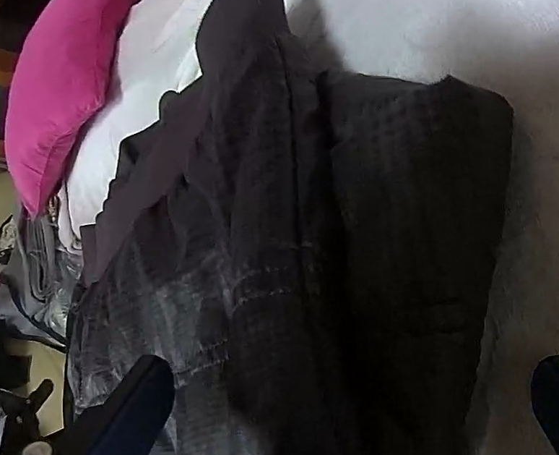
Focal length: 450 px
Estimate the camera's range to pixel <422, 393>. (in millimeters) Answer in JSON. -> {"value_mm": 92}
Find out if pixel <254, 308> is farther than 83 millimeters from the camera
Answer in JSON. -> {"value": true}
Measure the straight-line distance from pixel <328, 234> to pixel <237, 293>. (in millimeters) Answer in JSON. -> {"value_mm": 28}
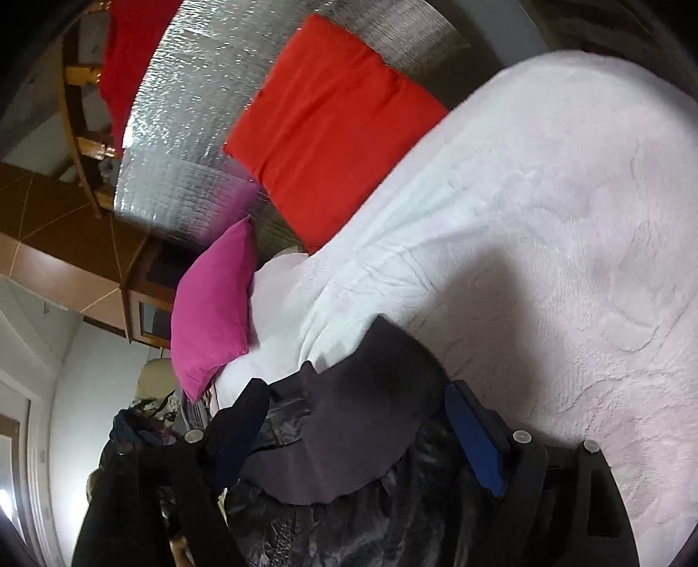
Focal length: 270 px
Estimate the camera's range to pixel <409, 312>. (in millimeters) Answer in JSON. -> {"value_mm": 252}
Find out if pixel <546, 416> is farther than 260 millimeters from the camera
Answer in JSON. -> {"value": false}
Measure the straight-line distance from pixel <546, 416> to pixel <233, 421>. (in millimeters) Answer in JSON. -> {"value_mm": 170}
